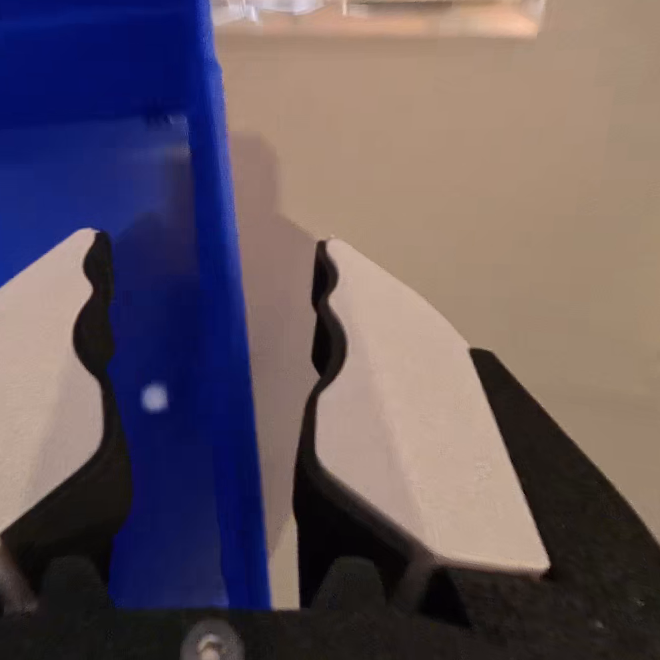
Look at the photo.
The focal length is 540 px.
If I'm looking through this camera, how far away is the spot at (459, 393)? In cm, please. about 9.0 centimetres
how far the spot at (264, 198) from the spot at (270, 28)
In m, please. about 0.077 metres
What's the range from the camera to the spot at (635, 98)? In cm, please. about 26.6 centimetres
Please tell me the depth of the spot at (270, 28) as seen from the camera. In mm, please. about 230 millimetres
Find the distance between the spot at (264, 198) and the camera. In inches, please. about 9.3 inches
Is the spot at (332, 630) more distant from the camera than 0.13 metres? no
